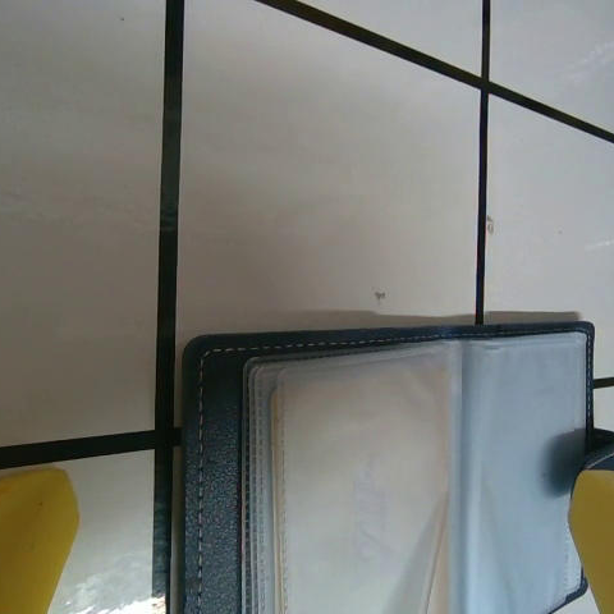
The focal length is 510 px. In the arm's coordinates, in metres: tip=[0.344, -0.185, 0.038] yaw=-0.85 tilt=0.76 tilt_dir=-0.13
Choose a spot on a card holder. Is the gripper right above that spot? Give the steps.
Card holder: pixel (395, 475)
Going straight down, the gripper lands at: (272, 469)
Gap right in the picture ≈ 0.036 m
Gap up in the picture ≈ -0.008 m
Picture right, in the arm's axes = (cos(yaw), sin(yaw)) = (cos(-0.85), sin(-0.85)) = (0.660, -0.751)
Picture up, in the arm's axes = (-sin(yaw), cos(yaw)) = (0.751, 0.660)
Move = gap right × picture right + gap up × picture up = 0.036 × (0.660, -0.751) + (-0.008) × (0.751, 0.660) = (0.018, -0.032) m
Goal = tip + move = (0.344, -0.185) + (0.018, -0.032) = (0.362, -0.217) m
Distance to move = √(0.018² + (-0.032)²) = 0.037 m
Lined up (within 0.02 m)? 0.037 ≥ 0.02, so no
